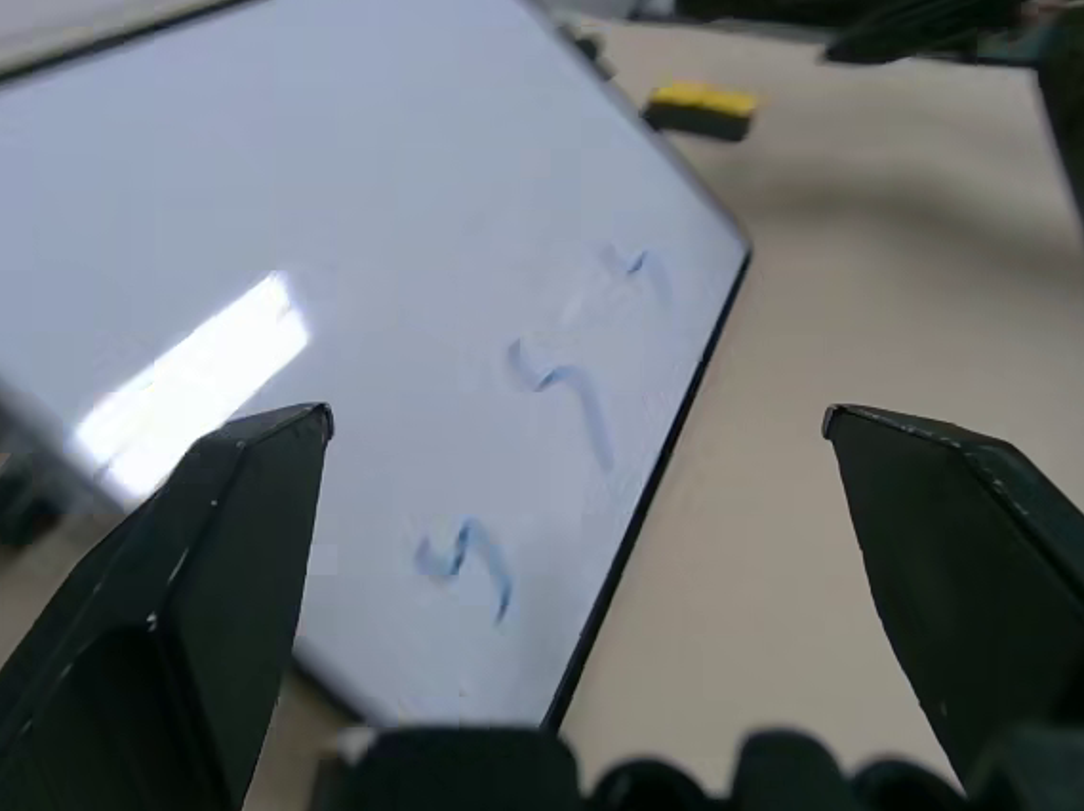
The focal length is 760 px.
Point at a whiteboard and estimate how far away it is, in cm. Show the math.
Location: (357, 191)
Edge pixels: (97, 52), (633, 515)
Apparent size = sqrt((633 - 97)**2 + (515 - 52)**2) = 708 px
Real size ~ 19.2 cm
Depth = focal length * real size / apparent size = 760 * 19.2 / 708 = 20.6 cm
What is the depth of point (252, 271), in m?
0.186
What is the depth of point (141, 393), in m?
0.157
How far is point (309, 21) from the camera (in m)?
0.238
